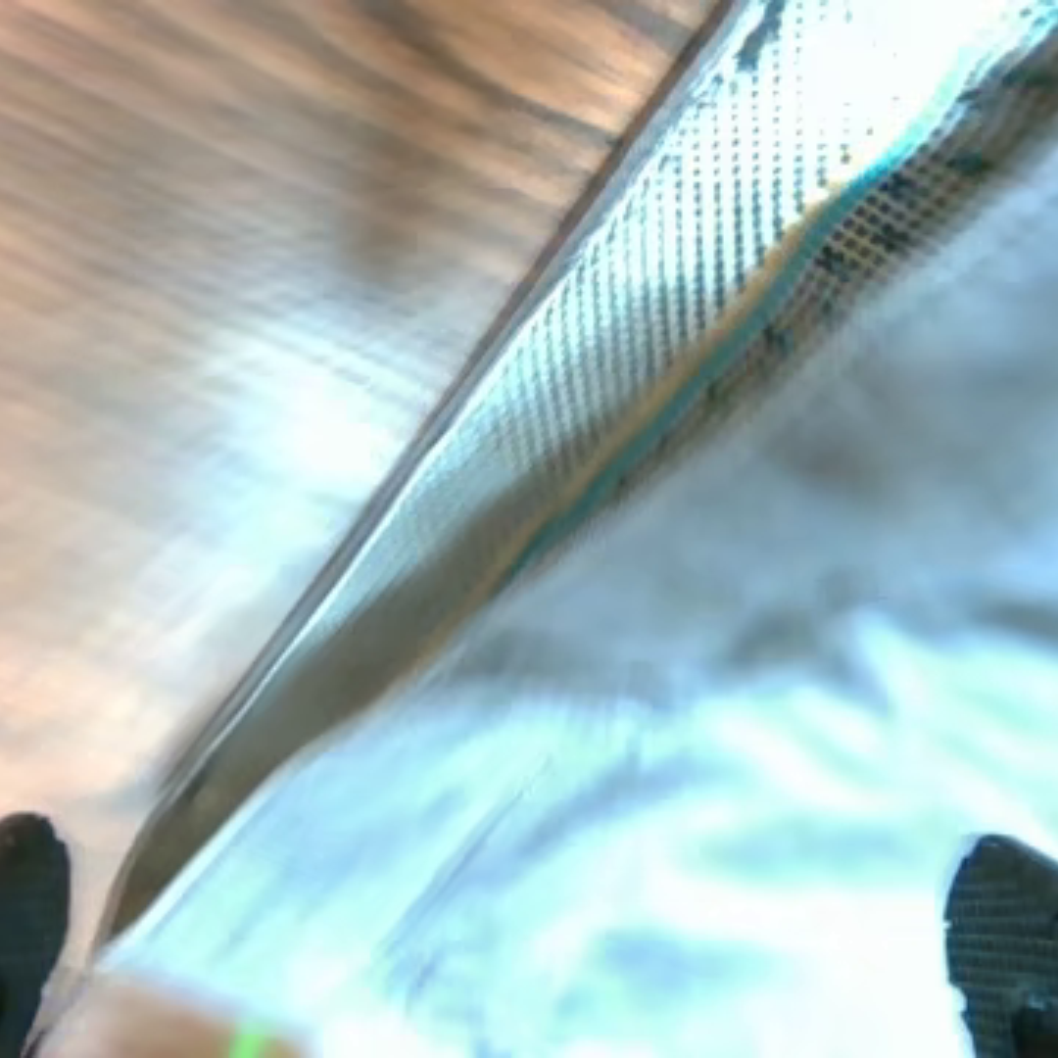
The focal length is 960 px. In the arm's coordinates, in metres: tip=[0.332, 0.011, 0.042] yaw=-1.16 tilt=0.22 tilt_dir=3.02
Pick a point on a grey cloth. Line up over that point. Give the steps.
Grey cloth: at (1030, 598)
Spot straight below the gripper: (551, 555)
Gap right in the image ≈ 0.065 m
Gap up in the image ≈ -0.001 m
Image right, in the arm's axes = (cos(yaw), sin(yaw)) = (cos(-1.16), sin(-1.16)) = (0.399, -0.917)
Image up, in the arm's axes = (-sin(yaw), cos(yaw)) = (0.917, 0.399)
Move = gap right × image right + gap up × image up = 0.065 × (0.399, -0.917) + (-0.001) × (0.917, 0.399) = (0.025, -0.060) m
Target = tip + move = (0.332, 0.011) + (0.025, -0.060) = (0.357, -0.049) m
Distance to move = √(0.025² + (-0.060)²) = 0.065 m
Lined up already (within 0.02 m)? 0.065 ≥ 0.02, so no
